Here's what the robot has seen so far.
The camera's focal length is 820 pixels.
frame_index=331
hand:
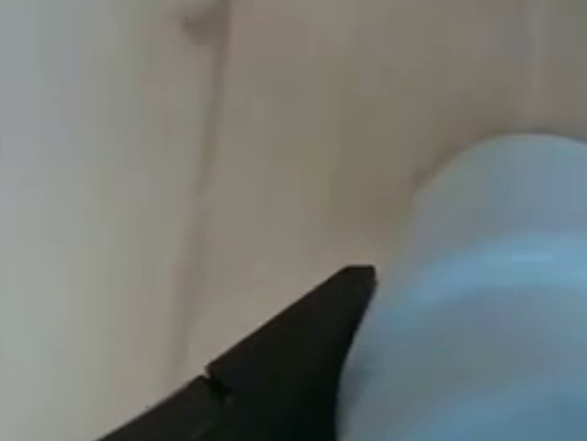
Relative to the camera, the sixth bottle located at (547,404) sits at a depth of 2.3 in.
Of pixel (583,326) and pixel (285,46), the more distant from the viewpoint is pixel (285,46).
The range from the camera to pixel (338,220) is 5.3 in.
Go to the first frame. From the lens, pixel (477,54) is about 4.7 in away.
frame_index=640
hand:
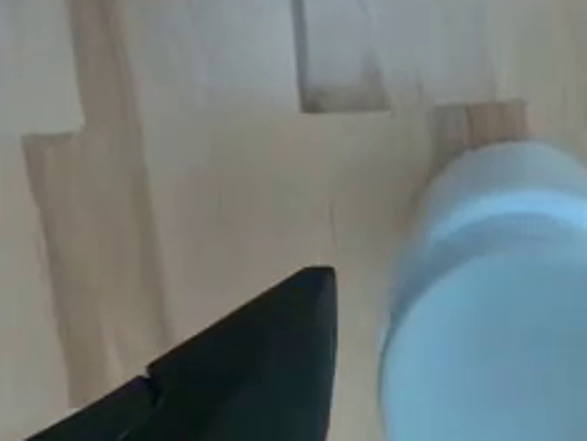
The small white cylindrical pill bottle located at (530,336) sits 3.5 in from the camera.
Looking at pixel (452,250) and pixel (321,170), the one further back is pixel (321,170).
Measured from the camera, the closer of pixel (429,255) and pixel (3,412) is pixel (429,255).
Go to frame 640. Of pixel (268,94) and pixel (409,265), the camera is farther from pixel (268,94).
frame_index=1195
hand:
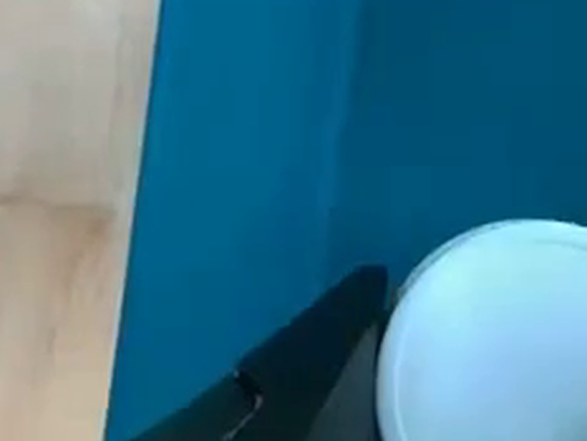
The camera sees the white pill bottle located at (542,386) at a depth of 3.4 in.
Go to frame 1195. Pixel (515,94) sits 6.2 in from the camera.
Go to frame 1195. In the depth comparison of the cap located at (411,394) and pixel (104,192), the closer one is the cap located at (411,394).
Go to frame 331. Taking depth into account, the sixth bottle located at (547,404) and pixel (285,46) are 3.3 in apart.
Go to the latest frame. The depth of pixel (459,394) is 3.4 in.
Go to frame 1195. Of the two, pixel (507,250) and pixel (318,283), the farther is pixel (318,283).
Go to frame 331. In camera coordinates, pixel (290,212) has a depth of 5.4 in.
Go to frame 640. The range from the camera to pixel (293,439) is 3.5 in.
